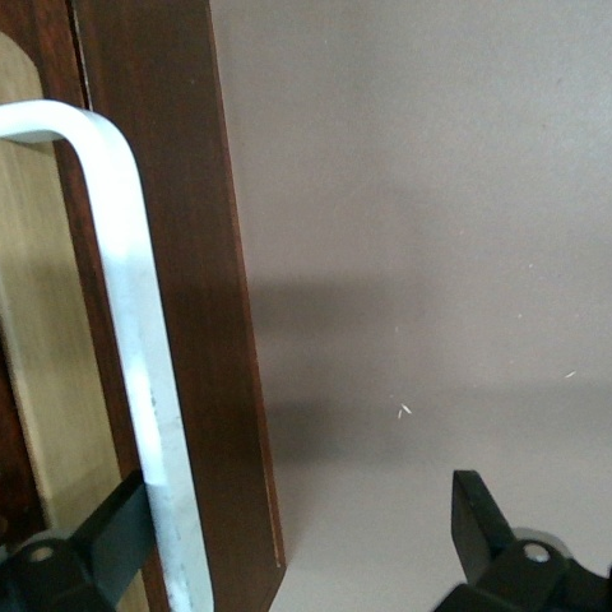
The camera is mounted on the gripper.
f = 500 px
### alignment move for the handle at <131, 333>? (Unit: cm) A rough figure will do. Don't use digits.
Four centimetres left; six centimetres up

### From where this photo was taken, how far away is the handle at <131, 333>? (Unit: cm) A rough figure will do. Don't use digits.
Thirteen centimetres

